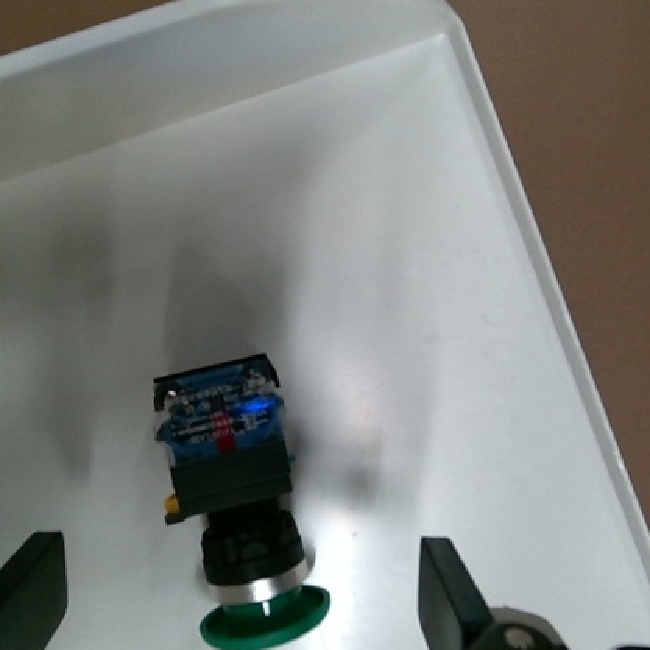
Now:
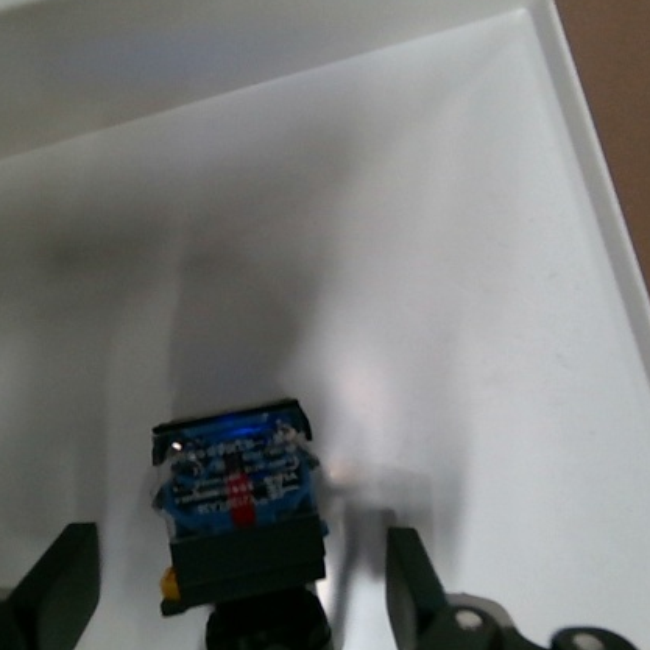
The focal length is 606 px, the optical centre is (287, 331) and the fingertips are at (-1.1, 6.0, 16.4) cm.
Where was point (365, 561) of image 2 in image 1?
[330, 488]
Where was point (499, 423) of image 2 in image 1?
[436, 372]
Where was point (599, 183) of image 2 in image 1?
[509, 175]
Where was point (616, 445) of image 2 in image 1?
[533, 386]
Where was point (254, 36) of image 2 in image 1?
[223, 67]
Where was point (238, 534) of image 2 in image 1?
[222, 458]
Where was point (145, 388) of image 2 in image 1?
[145, 355]
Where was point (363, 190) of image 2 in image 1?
[318, 187]
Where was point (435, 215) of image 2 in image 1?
[377, 205]
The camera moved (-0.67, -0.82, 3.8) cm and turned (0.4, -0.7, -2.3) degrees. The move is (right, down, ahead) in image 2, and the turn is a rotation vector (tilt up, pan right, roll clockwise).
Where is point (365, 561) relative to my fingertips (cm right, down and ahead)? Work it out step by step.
Match in image 1: (330, 488)
Lens distortion: small
With the camera's turn undone = (330, 488) rotated by (-0.4, 0.7, 2.3) degrees = (331, 494)
Parallax in y = 494 - 561 = -67 px
Pixels from centre = 494 - 331 = 163 px
Depth = (focal length * move down - pixels from centre * move ahead) / parallax = (606 * (-0.82) - 163 * 3.8) / (-67) = (-496.92 - 619.4) / (-67) = -1116.32 / (-67) = 16.7 cm
Right of the camera = (x - centre x) * depth / focal length = (365 - 287) * 16.7 / 606 = 2.1 cm
Down from the camera = (y - centre y) * depth / focal length = (561 - 331) * 16.7 / 606 = 6.3 cm
Offset = (right, down, depth) - fingertips = (2.1, 6.3, 16.7) - (-1.1, 6.0, 16.4) = (3.2, 0.3, 0.3) cm
If I closed now, would that point be between the fingertips? maybe
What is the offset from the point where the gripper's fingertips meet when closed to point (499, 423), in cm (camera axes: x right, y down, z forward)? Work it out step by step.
Match in image 1: (436, 372)
Lens distortion: small
With the camera's turn undone = (436, 372) rotated by (-0.4, 0.7, 2.3) degrees = (442, 383)
Parallax in x = 442 - 499 = -57 px
Pixels from centre = 442 - 287 = 155 px
Depth = (focal length * move right - pixels from centre * move ahead) / parallax = (606 * (-0.67) - 155 * 3.8) / (-57) = (-406.02 - 589) / (-57) = -995.02 / (-57) = 17.5 cm
Right of the camera = (x - centre x) * depth / focal length = (499 - 287) * 17.5 / 606 = 6.1 cm
Down from the camera = (y - centre y) * depth / focal length = (423 - 331) * 17.5 / 606 = 2.7 cm
Offset = (right, down, depth) - fingertips = (6.1, 2.7, 17.5) - (-1.1, 6.0, 16.4) = (7.2, -3.3, 1.1) cm
If I closed now, would that point be between the fingertips? no
